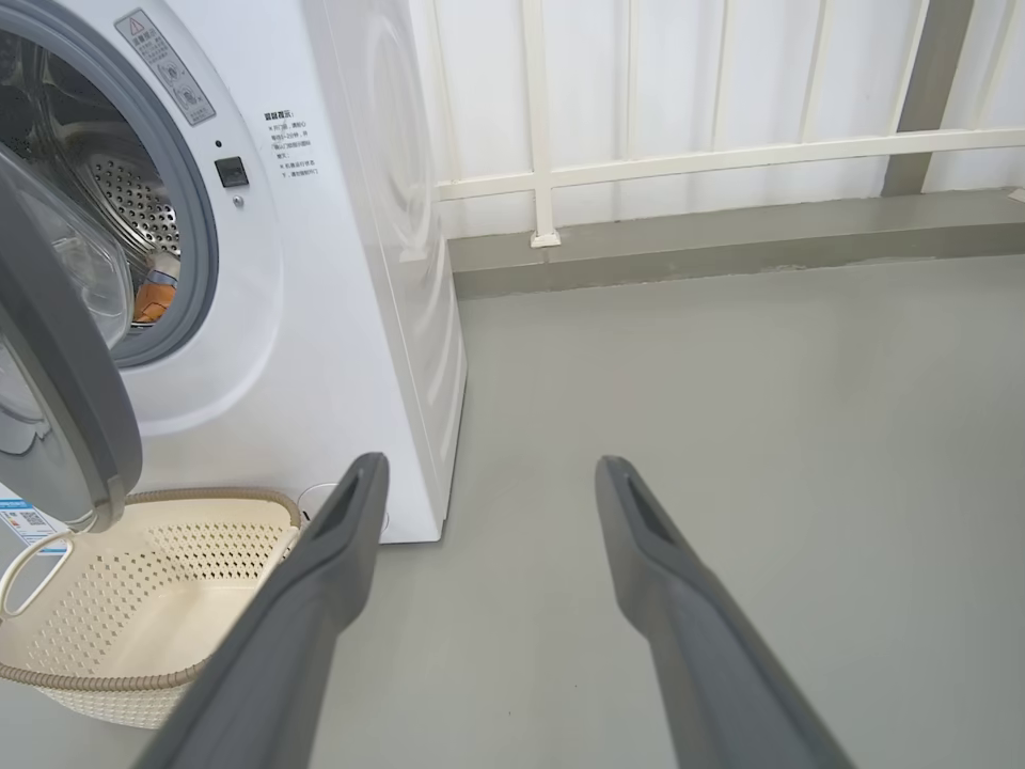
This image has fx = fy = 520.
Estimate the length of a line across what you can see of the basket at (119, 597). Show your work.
Actual size: about 22.7 cm
Edge pixels: (48, 695), (199, 489)
Size in the image = sqrt((199 - 48)^2 + (695 - 489)^2) = 255 px
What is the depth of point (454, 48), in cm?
101.9
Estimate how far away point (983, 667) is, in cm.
42.5
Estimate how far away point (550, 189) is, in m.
1.125
